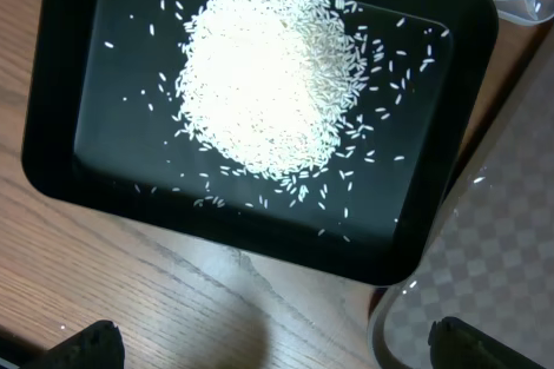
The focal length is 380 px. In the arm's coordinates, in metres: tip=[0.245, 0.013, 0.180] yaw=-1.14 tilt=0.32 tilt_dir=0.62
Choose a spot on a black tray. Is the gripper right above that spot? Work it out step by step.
Black tray: at (103, 155)
Where the gripper would land: (287, 213)
Error right in the image ≈ -0.140 m
Error up in the image ≈ 0.041 m
Image right, in the arm's axes = (cos(yaw), sin(yaw)) = (cos(-1.14), sin(-1.14)) = (0.418, -0.909)
Image up, in the arm's axes = (-sin(yaw), cos(yaw)) = (0.909, 0.418)
Move = error right * image right + error up * image up = -0.140 * (0.418, -0.909) + 0.041 * (0.909, 0.418) = (-0.021, 0.144) m
Goal = tip + move = (0.245, 0.013) + (-0.021, 0.144) = (0.224, 0.157) m
Length of the move = sqrt((-0.021)^2 + 0.144^2) = 0.146 m
Lined up (within 0.02 m)? 0.146 >= 0.02, so no
